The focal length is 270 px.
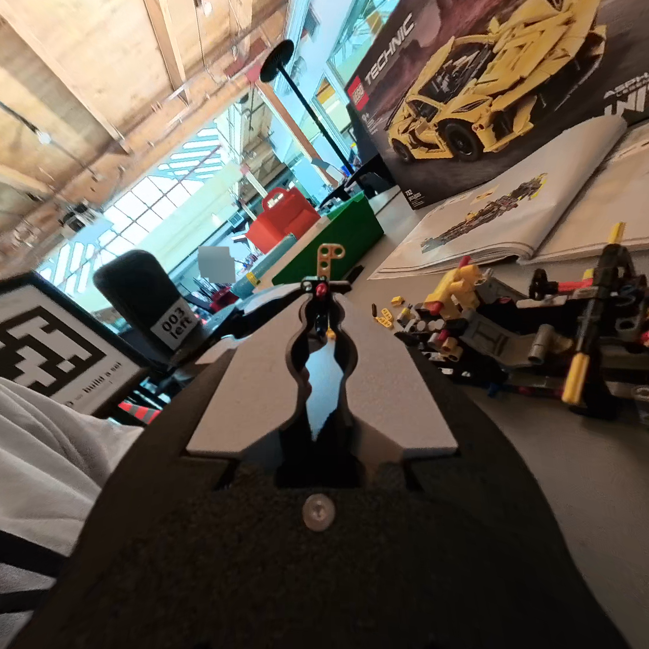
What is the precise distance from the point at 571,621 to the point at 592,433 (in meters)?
0.13

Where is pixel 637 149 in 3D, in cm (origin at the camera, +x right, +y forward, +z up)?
(27.5, 23.9, 15.3)

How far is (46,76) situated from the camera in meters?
2.78

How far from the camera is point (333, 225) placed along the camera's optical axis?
55.6 centimetres

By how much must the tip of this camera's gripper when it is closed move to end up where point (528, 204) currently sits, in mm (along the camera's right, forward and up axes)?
(205, 121, 105)

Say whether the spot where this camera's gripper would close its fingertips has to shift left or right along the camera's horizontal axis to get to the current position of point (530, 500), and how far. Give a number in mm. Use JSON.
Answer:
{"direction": "right", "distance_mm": 42}

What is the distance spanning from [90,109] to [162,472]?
4727mm

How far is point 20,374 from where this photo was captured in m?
0.47

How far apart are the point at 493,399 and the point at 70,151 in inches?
217.77

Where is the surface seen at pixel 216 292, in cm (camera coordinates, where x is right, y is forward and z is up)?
(-141.5, 355.8, 41.7)

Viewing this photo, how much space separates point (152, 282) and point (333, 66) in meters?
6.63

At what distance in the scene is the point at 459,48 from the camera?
1.102ft

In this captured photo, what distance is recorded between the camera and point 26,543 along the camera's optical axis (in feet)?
0.59

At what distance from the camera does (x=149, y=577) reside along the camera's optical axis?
4.2 centimetres

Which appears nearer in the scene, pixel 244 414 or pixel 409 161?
pixel 244 414

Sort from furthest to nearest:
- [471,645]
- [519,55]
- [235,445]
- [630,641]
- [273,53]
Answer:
1. [273,53]
2. [519,55]
3. [630,641]
4. [235,445]
5. [471,645]

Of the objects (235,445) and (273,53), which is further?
(273,53)

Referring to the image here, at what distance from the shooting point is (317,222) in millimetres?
756

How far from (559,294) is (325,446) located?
7.42 inches

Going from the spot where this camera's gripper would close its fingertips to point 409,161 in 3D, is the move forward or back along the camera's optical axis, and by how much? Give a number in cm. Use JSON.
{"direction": "forward", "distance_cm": 35.2}

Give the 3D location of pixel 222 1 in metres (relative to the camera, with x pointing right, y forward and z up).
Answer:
(-1.337, 3.561, 4.219)

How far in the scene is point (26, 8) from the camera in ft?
7.32

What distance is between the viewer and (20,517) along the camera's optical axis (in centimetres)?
20.0

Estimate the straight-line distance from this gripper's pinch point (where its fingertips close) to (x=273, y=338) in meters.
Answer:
0.06

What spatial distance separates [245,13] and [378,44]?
518.4cm

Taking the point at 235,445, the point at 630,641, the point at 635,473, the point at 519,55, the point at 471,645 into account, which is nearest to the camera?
the point at 471,645

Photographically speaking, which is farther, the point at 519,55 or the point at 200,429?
the point at 519,55
